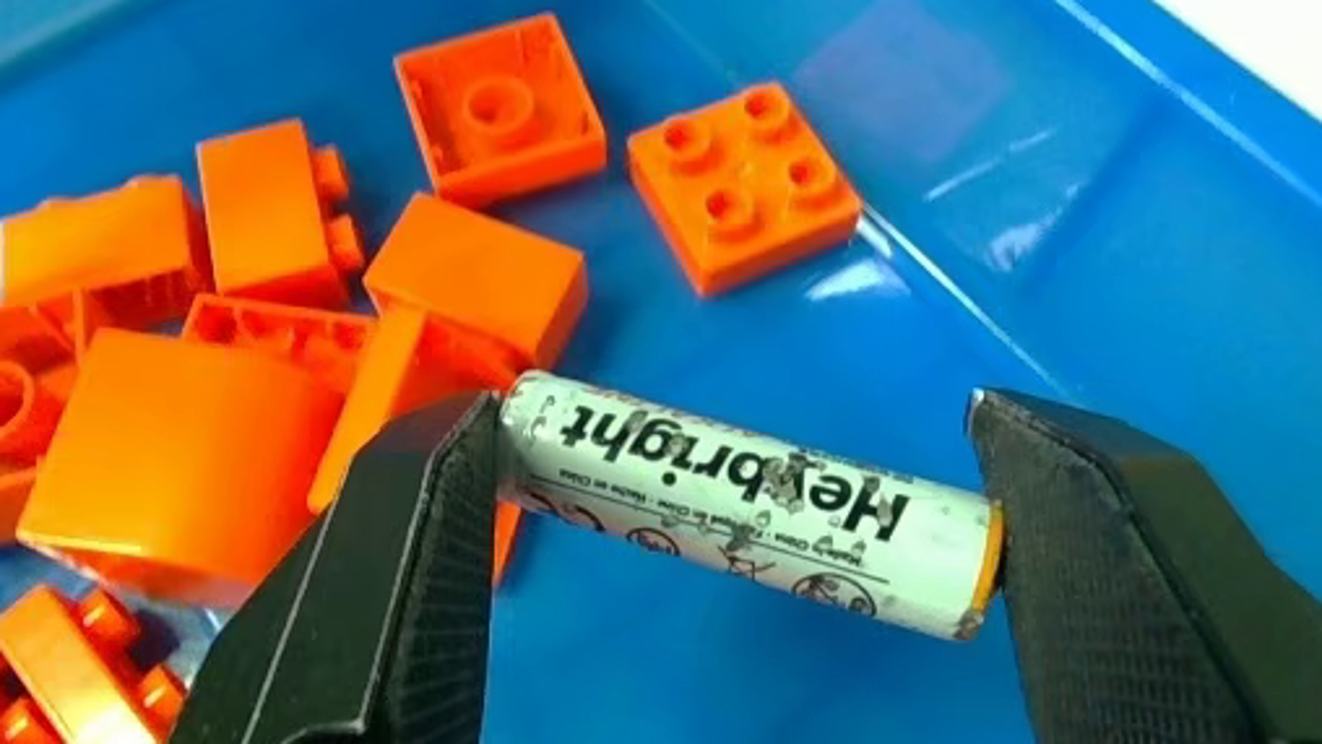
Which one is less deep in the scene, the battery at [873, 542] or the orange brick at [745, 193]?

battery

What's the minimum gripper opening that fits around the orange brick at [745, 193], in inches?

1.2

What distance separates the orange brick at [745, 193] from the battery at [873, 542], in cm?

8.8

